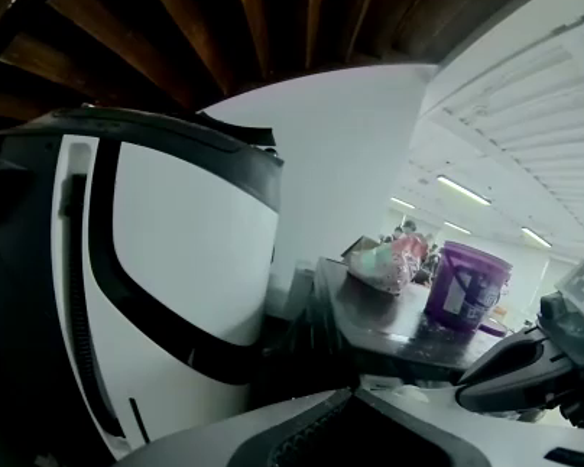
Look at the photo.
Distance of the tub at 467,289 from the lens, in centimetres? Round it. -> 32
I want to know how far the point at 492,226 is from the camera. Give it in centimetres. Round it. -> 363
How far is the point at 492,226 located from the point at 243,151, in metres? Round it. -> 5.51
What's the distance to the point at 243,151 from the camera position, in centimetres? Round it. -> 38
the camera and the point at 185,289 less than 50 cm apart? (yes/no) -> yes
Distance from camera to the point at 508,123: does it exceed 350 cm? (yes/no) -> no
